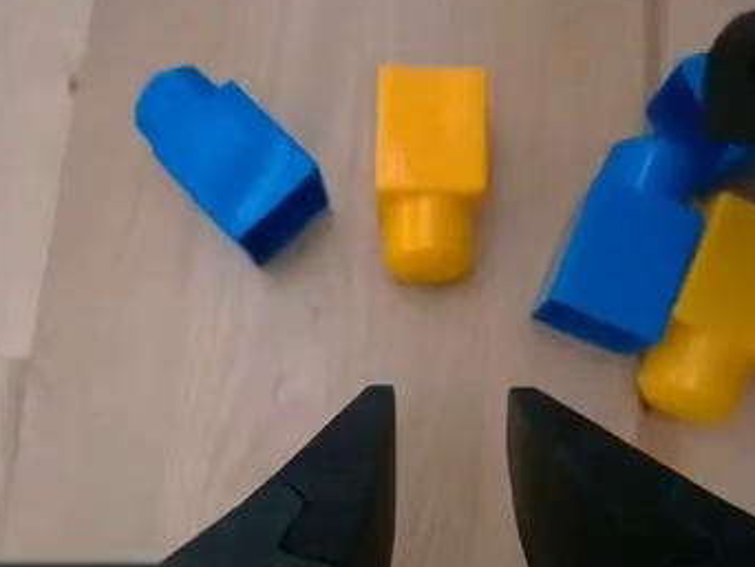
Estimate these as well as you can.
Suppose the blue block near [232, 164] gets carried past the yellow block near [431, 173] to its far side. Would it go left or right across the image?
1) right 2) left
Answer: 1
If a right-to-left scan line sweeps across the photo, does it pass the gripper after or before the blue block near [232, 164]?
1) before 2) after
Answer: 1
